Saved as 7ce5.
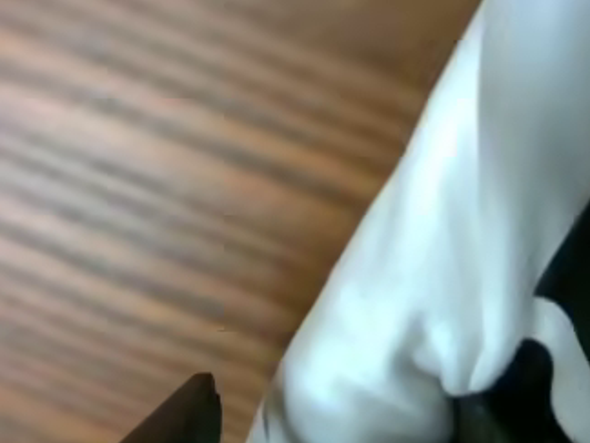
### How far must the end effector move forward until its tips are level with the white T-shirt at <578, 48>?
8 mm.

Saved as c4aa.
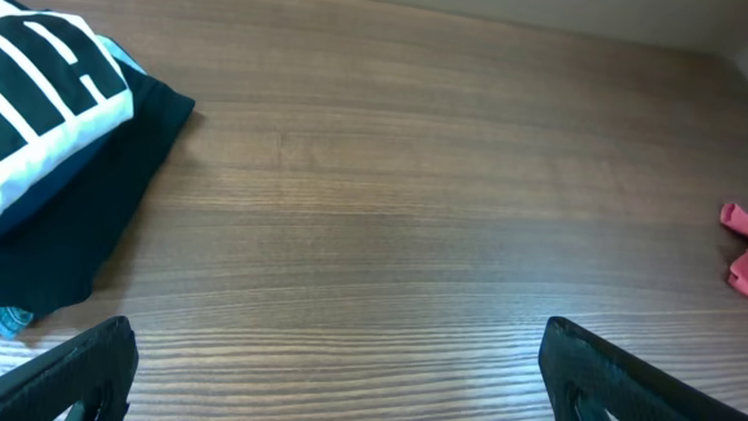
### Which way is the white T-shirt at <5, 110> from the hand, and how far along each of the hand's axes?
Left: 210 mm; up: 2 mm; forward: 183 mm.

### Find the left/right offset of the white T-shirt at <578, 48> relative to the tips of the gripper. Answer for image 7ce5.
Right: 32 mm.

